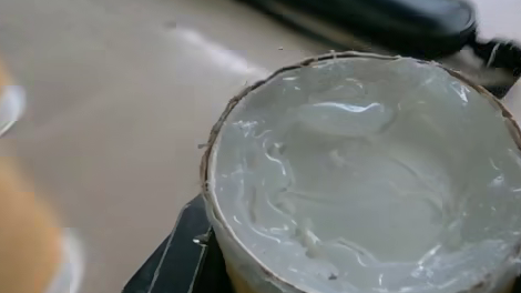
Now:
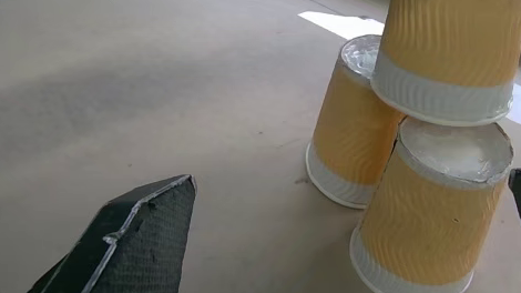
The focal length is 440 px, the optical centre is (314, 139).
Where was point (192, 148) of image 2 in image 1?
out of view
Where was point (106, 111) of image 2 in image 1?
out of view
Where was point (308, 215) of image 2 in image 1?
out of view
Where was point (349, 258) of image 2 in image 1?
out of view
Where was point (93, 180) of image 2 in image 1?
out of view
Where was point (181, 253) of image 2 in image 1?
on the gripper
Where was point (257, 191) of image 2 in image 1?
out of view
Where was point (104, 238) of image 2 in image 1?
on the gripper
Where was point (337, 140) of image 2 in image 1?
out of view
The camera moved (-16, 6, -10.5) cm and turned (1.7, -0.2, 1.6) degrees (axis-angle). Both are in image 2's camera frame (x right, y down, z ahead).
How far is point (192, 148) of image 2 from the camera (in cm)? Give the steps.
In image 1: out of view, so can't triangulate
Depth ≈ 29.2 cm
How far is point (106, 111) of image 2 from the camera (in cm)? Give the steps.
In image 1: out of view, so can't triangulate
Depth ≈ 31.2 cm
